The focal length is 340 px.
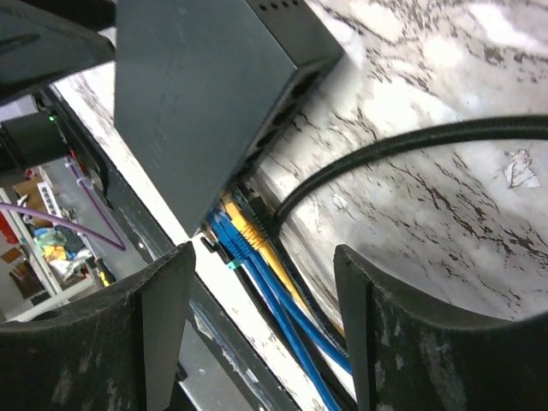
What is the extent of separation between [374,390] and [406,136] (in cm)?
7.7

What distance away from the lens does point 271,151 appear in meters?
0.166

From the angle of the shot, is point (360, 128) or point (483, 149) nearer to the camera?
point (483, 149)

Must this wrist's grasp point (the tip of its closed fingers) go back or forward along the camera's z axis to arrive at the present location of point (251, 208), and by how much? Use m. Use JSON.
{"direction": "forward", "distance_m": 0.021}

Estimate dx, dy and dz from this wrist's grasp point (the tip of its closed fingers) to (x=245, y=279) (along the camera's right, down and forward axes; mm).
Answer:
(-15, 27, 70)

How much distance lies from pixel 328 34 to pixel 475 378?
0.348ft

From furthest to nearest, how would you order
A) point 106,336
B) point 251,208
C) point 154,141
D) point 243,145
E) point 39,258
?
point 39,258
point 154,141
point 251,208
point 243,145
point 106,336

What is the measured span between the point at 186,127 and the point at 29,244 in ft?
7.561

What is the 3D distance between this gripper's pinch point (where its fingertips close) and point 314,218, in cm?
3.2

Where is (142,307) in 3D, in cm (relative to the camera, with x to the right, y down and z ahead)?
(-3.7, 2.7, 9.2)

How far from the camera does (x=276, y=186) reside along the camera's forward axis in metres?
0.174

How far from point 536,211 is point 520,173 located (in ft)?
0.040

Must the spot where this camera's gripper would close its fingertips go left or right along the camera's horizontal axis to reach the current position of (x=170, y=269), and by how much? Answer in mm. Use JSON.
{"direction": "left", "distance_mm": 31}

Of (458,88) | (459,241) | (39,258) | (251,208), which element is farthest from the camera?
(39,258)

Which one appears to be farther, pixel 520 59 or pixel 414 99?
pixel 414 99

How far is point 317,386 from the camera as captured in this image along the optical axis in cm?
20.1

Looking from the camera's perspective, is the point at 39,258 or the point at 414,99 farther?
the point at 39,258

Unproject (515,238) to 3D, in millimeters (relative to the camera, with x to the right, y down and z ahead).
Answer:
(73, 9, 101)

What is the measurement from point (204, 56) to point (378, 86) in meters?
0.066

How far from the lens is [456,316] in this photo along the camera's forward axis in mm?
69

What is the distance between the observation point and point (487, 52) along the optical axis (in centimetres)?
8.5

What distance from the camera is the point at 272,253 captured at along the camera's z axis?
0.177 m

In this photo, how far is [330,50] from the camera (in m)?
0.110

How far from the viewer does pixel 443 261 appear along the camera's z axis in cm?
12.3

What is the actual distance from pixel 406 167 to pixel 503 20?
49 mm

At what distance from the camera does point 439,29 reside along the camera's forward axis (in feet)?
0.298

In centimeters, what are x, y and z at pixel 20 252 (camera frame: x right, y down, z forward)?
(-153.5, 26.6, 198.9)
